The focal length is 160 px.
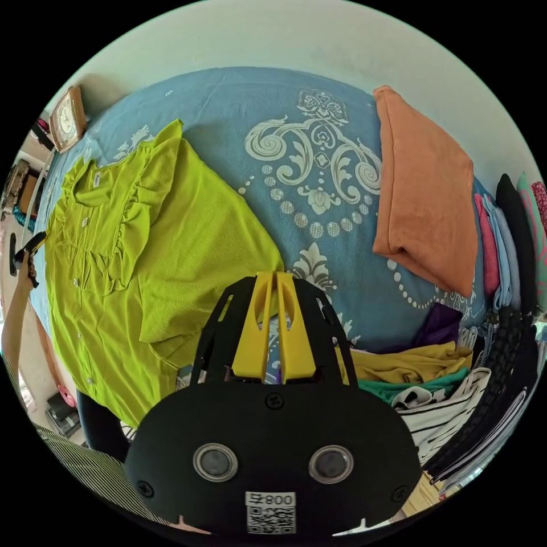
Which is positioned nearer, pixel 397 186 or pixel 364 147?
pixel 397 186

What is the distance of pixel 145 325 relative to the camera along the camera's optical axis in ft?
0.582

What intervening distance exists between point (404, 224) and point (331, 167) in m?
0.147

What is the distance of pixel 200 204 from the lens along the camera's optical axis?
202mm

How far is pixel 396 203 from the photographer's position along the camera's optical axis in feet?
0.558

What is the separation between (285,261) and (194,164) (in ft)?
0.703

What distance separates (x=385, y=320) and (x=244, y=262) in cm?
24.4

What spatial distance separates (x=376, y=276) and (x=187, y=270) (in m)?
0.279

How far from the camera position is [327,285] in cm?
22.2

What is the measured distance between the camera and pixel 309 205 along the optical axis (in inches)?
8.57

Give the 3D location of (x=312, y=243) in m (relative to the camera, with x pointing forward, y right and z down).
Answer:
(0.220, 0.050, -0.051)

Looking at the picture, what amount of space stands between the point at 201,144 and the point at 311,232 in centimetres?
24.8

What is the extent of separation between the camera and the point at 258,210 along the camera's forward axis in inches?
8.42

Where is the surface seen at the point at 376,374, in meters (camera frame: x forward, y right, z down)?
(0.157, 0.126, 0.119)

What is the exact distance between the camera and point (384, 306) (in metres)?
0.228

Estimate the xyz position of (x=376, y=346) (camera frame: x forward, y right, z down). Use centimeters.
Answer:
(22.9, 17.2, 11.5)

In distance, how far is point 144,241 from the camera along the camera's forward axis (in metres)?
0.182

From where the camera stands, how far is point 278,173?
0.214m

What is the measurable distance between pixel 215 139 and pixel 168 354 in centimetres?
36.0
